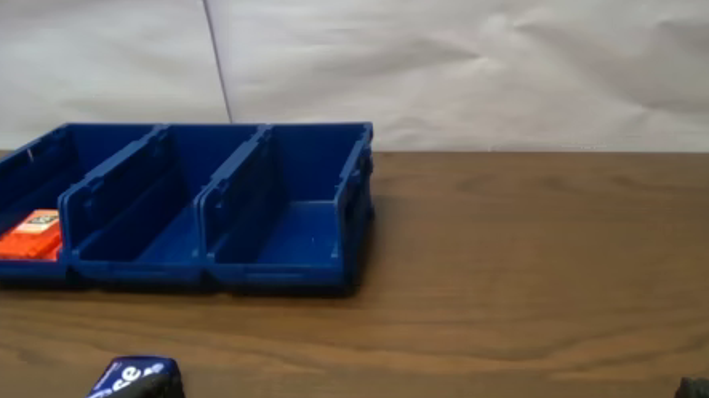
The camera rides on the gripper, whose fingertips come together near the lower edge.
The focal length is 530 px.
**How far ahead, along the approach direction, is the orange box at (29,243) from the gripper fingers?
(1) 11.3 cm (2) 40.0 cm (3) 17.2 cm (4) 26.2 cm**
(4) 26.2 cm

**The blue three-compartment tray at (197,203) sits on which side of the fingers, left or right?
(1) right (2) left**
(2) left

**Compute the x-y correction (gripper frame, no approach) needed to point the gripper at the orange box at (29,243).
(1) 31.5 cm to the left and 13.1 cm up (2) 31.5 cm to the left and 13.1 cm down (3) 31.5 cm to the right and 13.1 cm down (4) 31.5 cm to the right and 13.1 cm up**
(2) 31.5 cm to the left and 13.1 cm down

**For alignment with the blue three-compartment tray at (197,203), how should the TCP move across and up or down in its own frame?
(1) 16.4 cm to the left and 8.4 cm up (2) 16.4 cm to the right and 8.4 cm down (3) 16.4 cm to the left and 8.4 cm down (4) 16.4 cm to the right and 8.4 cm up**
(3) 16.4 cm to the left and 8.4 cm down

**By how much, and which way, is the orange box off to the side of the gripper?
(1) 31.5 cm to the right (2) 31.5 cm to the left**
(2) 31.5 cm to the left

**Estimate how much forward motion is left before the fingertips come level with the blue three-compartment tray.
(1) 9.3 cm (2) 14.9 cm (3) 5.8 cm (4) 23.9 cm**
(4) 23.9 cm

